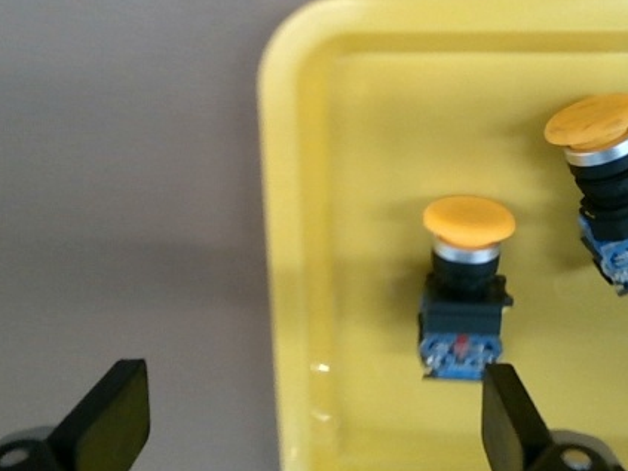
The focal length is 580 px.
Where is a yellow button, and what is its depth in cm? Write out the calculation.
Location: (466, 222)
Edges: (423, 222), (514, 222)
Apparent size = 514 - 423 = 91 px
Real size ~ 3.8 cm
Depth = focal length * real size / apparent size = 580 * 3.8 / 91 = 24.2 cm
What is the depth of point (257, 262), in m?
0.283
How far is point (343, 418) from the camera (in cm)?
30.2
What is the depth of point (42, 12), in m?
0.256
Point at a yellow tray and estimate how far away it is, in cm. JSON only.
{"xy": [404, 100], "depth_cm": 25.7}
